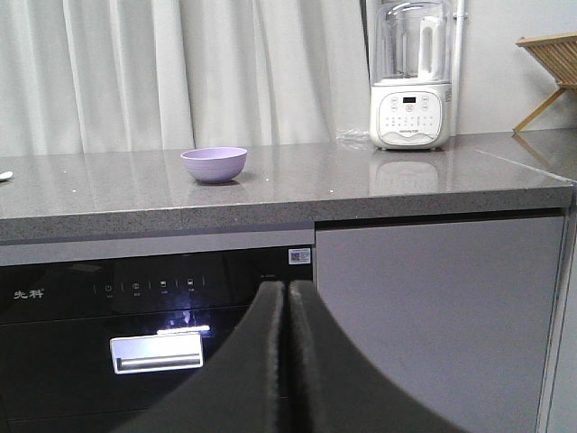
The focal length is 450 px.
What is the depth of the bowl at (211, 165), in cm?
86.9
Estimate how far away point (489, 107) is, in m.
1.38
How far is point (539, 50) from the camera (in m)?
1.24
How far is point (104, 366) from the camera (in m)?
0.83
